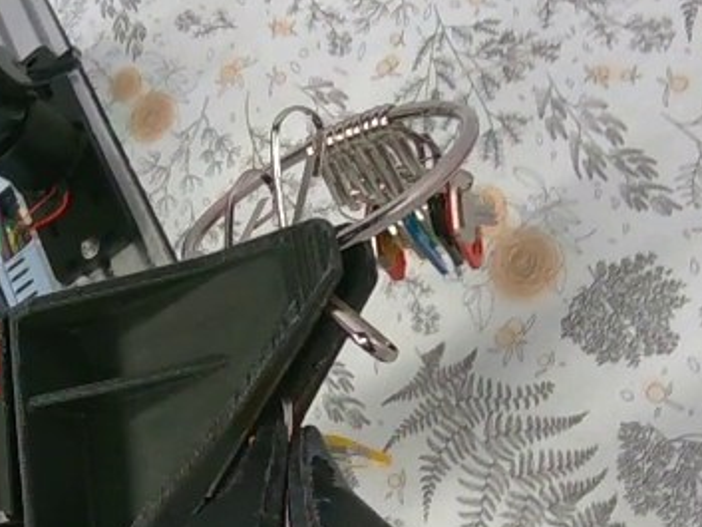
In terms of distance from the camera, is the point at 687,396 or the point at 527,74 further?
the point at 527,74

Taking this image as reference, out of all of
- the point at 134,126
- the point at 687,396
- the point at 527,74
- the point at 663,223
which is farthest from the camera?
the point at 134,126

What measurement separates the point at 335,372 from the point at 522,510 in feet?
0.428

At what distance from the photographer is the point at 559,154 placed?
1.495 ft

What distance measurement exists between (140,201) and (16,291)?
0.386ft

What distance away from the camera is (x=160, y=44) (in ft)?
1.922

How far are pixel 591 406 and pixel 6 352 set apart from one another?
0.314m

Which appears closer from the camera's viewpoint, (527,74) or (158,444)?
(158,444)

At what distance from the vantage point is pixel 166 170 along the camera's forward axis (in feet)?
1.801

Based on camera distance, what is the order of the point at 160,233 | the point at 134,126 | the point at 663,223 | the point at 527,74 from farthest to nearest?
the point at 134,126, the point at 160,233, the point at 527,74, the point at 663,223

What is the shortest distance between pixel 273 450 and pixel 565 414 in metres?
0.318

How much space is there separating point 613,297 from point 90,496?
1.050 feet

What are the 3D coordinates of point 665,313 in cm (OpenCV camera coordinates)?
(16.1, 2.6, 41.0)

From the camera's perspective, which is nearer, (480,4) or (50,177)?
(480,4)

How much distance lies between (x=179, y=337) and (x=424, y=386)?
28.4cm

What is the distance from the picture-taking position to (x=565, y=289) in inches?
16.95

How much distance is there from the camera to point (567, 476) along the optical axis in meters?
0.399

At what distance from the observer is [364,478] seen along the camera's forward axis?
0.434 m

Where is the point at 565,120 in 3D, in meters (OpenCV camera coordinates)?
(0.121, -0.080, 0.461)

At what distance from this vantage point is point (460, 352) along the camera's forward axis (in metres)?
0.439

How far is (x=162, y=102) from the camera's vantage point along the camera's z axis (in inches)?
22.38

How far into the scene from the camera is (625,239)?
0.429 m

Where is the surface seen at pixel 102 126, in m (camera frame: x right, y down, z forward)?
(-0.184, -0.101, 0.576)
